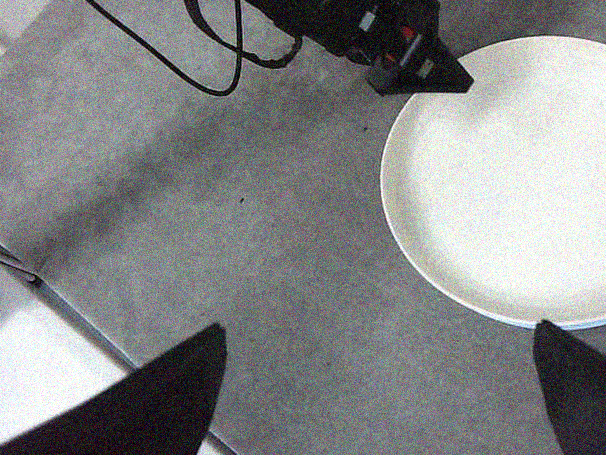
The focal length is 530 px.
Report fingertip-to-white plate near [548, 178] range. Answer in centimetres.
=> 27.4
